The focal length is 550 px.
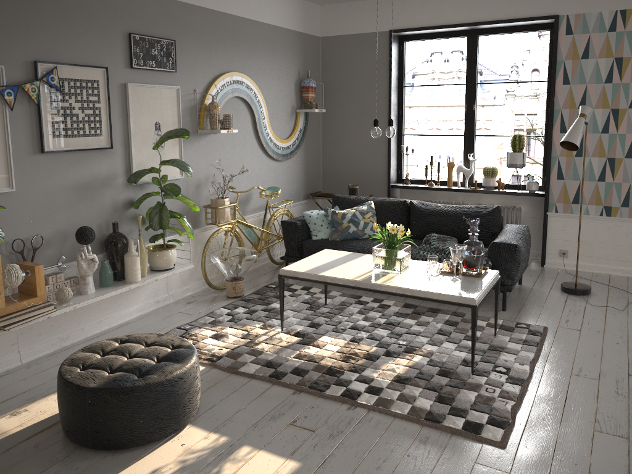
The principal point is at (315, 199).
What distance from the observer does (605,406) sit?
3062 mm

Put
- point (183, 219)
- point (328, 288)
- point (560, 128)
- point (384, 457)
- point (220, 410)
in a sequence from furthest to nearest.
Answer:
point (560, 128) > point (328, 288) > point (183, 219) > point (220, 410) > point (384, 457)

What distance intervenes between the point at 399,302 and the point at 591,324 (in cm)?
151

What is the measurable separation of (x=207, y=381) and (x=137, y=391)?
2.59 ft

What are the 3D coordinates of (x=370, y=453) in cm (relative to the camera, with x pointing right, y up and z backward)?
(26, -123, -265)

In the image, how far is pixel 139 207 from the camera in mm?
4481

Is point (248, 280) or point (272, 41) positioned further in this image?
point (272, 41)

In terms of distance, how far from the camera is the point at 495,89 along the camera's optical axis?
35.4 meters

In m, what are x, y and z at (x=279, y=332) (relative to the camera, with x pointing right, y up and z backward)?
(-0.27, -1.00, -4.10)

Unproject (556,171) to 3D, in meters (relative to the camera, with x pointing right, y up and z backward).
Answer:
(2.53, 0.30, -5.75)

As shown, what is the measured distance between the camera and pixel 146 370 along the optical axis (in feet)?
9.19

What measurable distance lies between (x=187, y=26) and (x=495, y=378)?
3749mm

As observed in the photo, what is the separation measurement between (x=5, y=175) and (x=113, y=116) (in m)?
0.97

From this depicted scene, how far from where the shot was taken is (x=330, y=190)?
7.11 metres

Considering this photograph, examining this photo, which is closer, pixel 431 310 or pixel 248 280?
pixel 431 310

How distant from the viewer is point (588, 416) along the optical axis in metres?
2.96

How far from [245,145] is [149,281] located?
6.45 ft

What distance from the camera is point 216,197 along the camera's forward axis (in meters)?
5.33

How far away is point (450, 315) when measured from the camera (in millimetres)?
4423

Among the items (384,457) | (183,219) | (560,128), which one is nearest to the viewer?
(384,457)

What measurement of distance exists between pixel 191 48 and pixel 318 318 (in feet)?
8.61

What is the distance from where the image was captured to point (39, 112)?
3640 mm

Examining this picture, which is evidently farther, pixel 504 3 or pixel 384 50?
pixel 384 50
